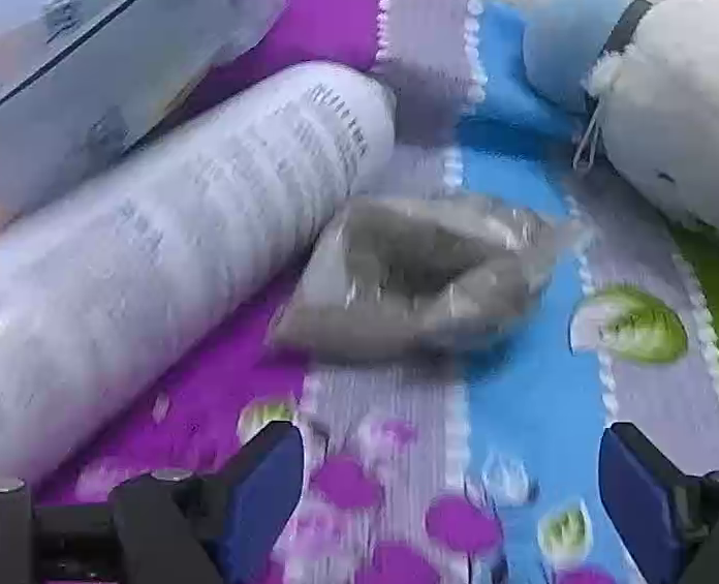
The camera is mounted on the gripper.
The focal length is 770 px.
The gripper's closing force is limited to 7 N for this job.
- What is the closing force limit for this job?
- The closing force limit is 7 N.
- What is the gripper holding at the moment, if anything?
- Nothing
- depth from camera for the flowered blanket at (435, 437)
- As far as I can tell, the flowered blanket at (435, 437) is 22.0 cm from the camera.
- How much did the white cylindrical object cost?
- The photo can't show what the white cylindrical object cost.
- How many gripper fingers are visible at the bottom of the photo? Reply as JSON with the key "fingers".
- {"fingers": 2}
- From this vantage point, how far off is the surface at (418, 379)?
- In camera coordinates, the surface at (418, 379) has a depth of 23.5 cm.
- Based on this photo, what's the distance between the flowered blanket at (435, 437) and the white cylindrical tube at (125, 272)?
- The 3D distance between the flowered blanket at (435, 437) and the white cylindrical tube at (125, 272) comes to 9.8 cm.
